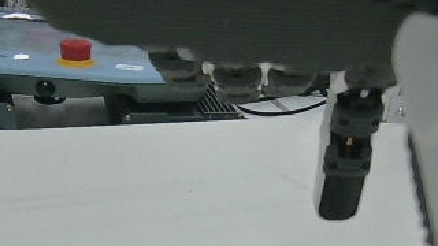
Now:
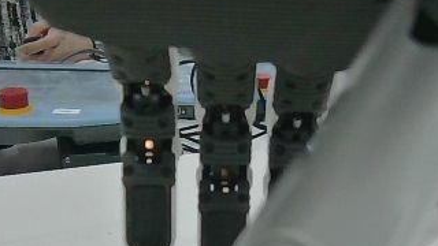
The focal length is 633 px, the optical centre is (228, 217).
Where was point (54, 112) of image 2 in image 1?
[117, 67]
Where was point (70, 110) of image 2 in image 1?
[133, 66]
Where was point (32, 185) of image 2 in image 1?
[101, 138]
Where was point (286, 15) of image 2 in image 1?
on the gripper
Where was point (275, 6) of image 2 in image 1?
on the gripper
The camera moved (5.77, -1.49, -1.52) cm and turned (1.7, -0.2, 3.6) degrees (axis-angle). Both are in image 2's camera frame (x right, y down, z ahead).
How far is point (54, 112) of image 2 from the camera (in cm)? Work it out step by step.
In image 1: (117, 67)
Lens distortion: small
With the camera's turn undone = (117, 67) rotated by (-1.7, 0.2, -3.6) degrees = (111, 94)
Disparity in x = 111 − 54 = 57 px
Pixels from centre = 111 − 228 = -117 px
Depth = (focal length × move right − pixels from centre × move ahead) / disparity = (633 × 5.77 − (-117) × (-1.52)) / 57 = (3652.41 − 177.84) / 57 = 3474.57 / 57 = 61.0 cm
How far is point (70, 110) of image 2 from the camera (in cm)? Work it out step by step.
In image 1: (133, 66)
Lens distortion: small
With the camera's turn undone = (133, 66) rotated by (-1.7, 0.2, -3.6) degrees = (127, 92)
Disparity in x = 127 − 70 = 57 px
Pixels from centre = 127 − 228 = -101 px
Depth = (focal length × move right − pixels from centre × move ahead) / disparity = (633 × 5.77 − (-101) × (-1.52)) / 57 = (3652.41 − 153.52) / 57 = 3498.89 / 57 = 61.4 cm
